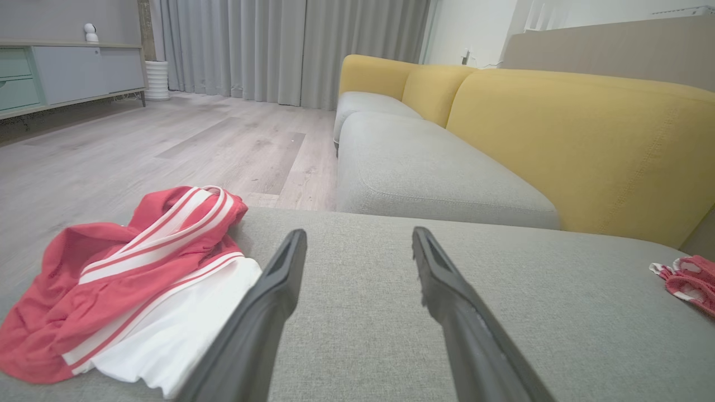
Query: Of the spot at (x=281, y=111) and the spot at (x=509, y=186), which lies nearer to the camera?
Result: The spot at (x=509, y=186), by the look of it.
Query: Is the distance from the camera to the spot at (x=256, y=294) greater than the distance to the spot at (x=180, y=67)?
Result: No.
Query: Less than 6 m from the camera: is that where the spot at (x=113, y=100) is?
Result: Yes.
